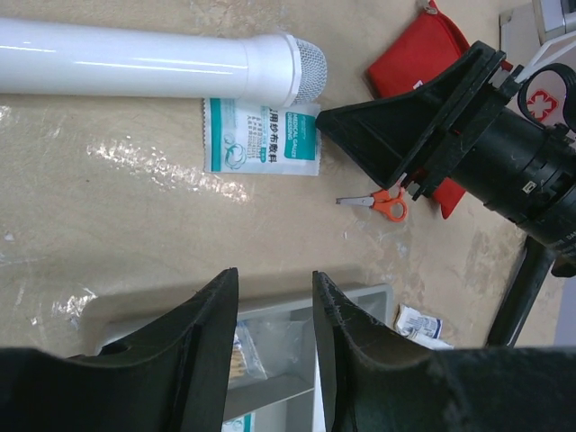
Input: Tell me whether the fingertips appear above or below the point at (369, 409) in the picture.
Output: above
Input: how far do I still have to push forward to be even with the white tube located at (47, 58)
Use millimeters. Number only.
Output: 81
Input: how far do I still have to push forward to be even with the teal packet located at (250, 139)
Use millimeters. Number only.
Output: 130
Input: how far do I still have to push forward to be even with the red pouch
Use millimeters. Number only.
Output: 267
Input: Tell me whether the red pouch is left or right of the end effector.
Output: right
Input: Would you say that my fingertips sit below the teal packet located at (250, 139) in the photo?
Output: yes
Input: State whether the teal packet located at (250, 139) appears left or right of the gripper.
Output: left
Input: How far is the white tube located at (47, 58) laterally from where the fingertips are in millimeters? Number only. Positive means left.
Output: +104
